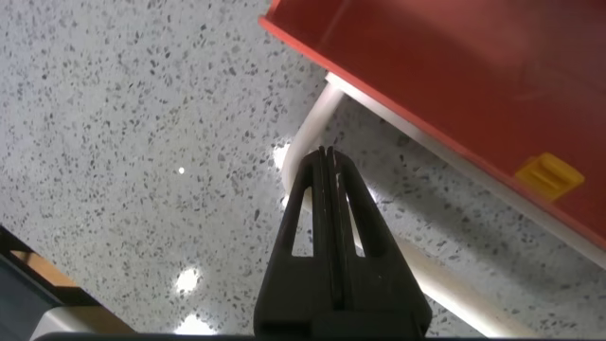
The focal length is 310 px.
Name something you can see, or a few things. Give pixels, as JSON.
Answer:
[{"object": "white handle", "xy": [312, 114]}]

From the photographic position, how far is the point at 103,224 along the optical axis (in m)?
0.21

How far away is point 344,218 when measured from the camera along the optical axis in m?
0.09

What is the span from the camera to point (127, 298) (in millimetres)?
232

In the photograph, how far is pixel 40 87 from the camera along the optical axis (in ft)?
0.63

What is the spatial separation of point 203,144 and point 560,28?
0.557 feet

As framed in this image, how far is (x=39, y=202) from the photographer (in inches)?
8.85

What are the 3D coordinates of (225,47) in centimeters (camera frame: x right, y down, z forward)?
(-3.8, -6.4, 15.5)

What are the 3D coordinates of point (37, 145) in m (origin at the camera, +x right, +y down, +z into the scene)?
(-0.180, -0.020, 0.208)

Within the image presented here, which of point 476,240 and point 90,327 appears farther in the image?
point 90,327

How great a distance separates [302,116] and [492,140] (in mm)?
86

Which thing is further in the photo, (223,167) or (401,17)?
(223,167)

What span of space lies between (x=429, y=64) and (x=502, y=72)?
0.093 feet

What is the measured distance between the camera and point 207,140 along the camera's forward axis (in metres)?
0.17

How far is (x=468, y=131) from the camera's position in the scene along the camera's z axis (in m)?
0.13

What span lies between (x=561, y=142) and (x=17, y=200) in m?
0.34

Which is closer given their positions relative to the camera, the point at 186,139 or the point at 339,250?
the point at 339,250

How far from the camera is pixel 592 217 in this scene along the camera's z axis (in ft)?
0.41
